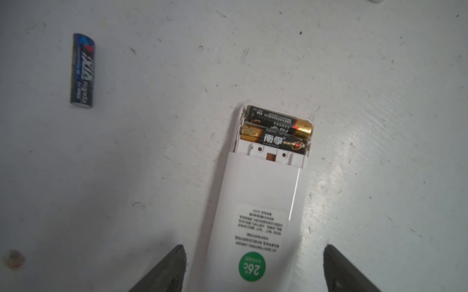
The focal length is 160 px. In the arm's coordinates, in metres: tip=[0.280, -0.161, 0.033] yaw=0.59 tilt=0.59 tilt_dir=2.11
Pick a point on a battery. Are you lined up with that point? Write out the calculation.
Battery: at (83, 44)
Going straight down, the gripper lands at: (251, 252)
Error right in the picture ≈ -0.109 m
Error up in the picture ≈ 0.123 m
Picture right, in the arm's axes = (cos(yaw), sin(yaw)) = (cos(0.59), sin(0.59)) = (0.831, 0.556)
Picture up, in the arm's axes = (-sin(yaw), cos(yaw)) = (-0.556, 0.831)
Move = error right * picture right + error up * picture up = -0.109 * (0.831, 0.556) + 0.123 * (-0.556, 0.831) = (-0.159, 0.042) m
Goal = tip + move = (0.280, -0.161) + (-0.159, 0.042) = (0.121, -0.119) m
Length of the move = sqrt((-0.159)^2 + 0.042^2) = 0.164 m
Lined up (within 0.02 m)? 0.164 >= 0.02, so no
